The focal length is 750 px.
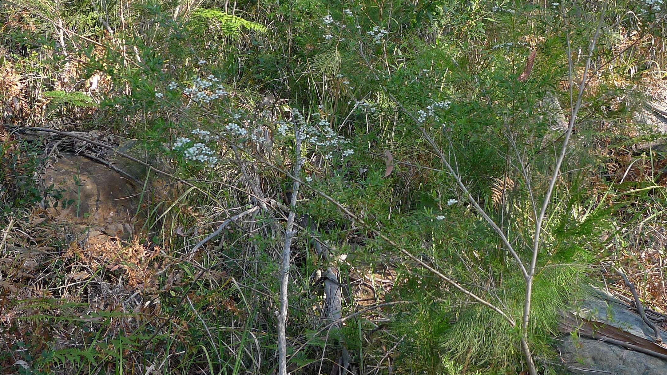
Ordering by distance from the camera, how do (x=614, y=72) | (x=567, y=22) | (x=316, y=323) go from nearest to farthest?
(x=567, y=22), (x=316, y=323), (x=614, y=72)

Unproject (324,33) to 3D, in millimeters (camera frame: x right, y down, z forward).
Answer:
(-48, -843, 4064)

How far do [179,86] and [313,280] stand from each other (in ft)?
3.48

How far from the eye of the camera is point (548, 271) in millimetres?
2568

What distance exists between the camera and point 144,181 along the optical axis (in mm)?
4020

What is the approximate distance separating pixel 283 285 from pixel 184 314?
2.69 feet

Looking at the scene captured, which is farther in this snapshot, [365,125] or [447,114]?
[365,125]

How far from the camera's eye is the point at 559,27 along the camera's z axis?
3.21 meters

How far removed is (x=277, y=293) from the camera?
323cm

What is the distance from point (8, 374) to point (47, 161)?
1.46 metres

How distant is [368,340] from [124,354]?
961 mm

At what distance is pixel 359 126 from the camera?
4.27m

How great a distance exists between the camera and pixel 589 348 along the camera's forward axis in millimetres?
2941

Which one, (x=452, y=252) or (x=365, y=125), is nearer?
(x=452, y=252)

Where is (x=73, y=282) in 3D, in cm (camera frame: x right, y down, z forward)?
(-114, 42, 347)

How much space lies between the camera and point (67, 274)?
335cm

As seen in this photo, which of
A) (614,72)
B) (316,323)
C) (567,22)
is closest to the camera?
(567,22)

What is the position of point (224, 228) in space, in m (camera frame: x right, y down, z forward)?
(-0.50, 0.19, 3.56)

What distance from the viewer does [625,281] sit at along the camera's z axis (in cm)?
343

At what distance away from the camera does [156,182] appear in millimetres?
4027

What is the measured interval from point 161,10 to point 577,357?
7.99ft

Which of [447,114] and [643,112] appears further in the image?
[643,112]

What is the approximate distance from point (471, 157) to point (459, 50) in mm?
958
